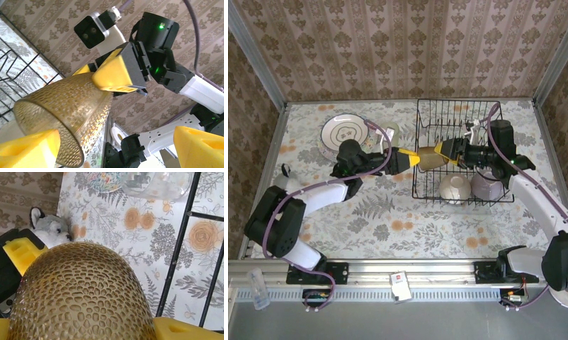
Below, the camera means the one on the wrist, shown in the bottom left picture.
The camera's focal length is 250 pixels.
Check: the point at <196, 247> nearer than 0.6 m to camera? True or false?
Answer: true
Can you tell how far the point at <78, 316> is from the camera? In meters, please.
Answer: approx. 0.082 m
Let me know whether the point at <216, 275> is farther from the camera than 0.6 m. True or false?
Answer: false
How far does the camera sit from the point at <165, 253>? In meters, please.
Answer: approx. 0.384 m
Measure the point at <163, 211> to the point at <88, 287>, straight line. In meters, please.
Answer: approx. 0.322 m
